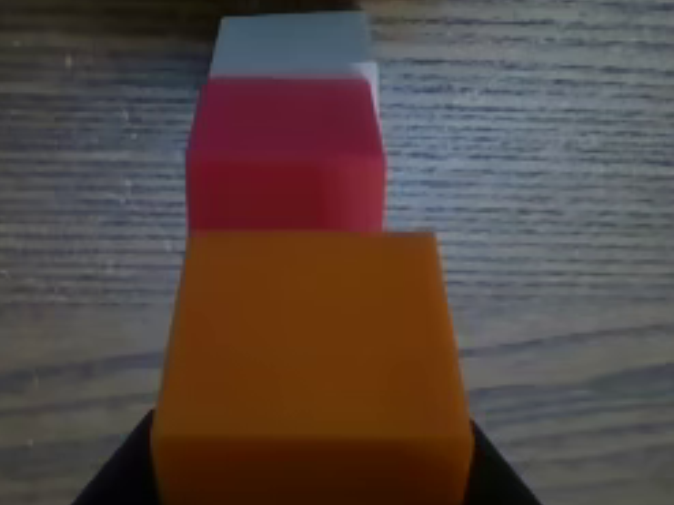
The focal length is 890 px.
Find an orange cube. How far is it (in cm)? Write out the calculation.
Location: (312, 440)
Edges: (154, 423), (467, 423)
Size in pixels = 467 - 154 = 313 px
True size ≈ 2.8 cm
Depth = focal length * true size / size in pixels = 890 * 2.8 / 313 = 8.0 cm
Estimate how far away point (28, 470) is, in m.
0.201
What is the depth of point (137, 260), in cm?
17.8
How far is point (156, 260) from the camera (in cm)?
17.8
